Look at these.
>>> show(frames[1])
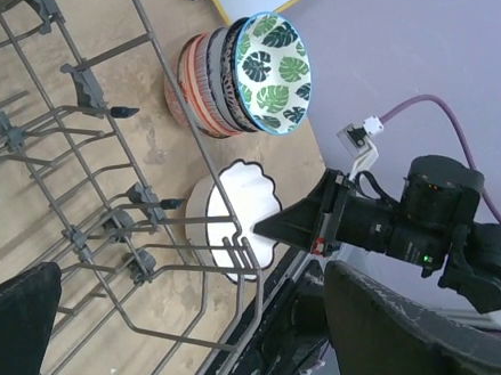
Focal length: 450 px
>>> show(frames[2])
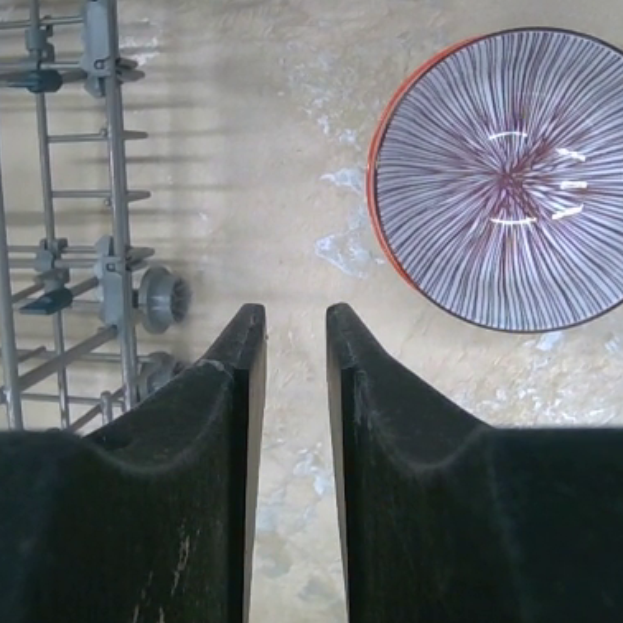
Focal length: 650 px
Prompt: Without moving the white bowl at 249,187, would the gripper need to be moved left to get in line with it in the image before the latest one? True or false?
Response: false

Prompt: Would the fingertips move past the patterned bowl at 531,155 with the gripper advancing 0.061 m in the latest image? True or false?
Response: false

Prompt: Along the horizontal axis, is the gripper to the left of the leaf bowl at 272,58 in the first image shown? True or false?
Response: true

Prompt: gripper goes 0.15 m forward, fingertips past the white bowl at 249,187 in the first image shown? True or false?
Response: false

